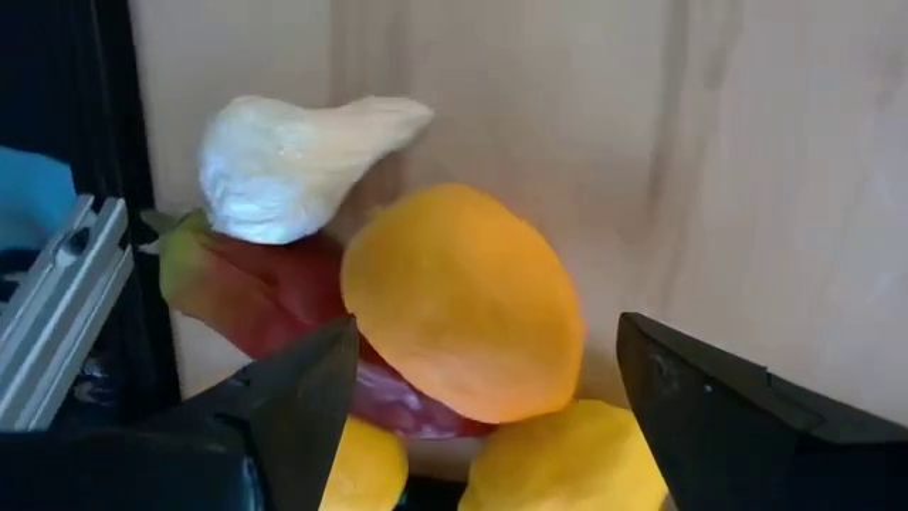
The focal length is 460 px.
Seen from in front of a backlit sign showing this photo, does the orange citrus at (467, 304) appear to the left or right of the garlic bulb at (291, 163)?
right
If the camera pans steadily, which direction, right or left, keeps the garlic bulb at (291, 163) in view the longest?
left
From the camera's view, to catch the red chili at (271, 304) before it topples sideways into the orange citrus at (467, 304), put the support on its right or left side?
right
